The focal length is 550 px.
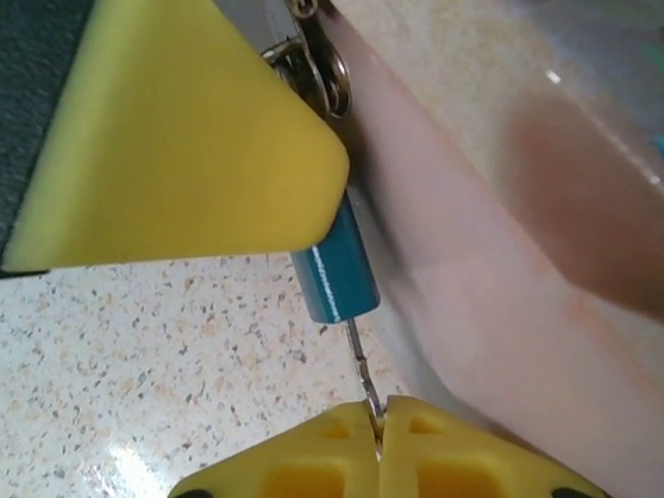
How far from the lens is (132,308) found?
21.5 centimetres

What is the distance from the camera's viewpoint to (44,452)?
0.672 ft

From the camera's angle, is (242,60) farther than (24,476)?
No

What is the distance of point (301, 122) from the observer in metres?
0.071

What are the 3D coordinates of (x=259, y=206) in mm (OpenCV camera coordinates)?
(-9, -5, 69)

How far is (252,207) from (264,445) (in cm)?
3.3

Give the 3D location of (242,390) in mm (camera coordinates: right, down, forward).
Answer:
(-30, 48, 191)

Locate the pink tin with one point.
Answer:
(593, 165)

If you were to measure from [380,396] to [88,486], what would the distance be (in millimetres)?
106

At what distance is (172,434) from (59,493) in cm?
4.5

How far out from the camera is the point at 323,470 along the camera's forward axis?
0.073 m

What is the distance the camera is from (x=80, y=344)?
8.50 inches

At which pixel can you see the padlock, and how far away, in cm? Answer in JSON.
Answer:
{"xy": [338, 280], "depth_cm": 8.4}

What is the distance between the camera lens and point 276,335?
0.639 feet

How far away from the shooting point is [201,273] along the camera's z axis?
212mm

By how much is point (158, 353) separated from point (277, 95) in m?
0.160

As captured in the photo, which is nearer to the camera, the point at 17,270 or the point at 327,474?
the point at 17,270

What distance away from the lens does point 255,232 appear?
0.228ft

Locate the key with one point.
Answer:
(359, 361)

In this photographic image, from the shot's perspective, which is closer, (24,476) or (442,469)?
(442,469)
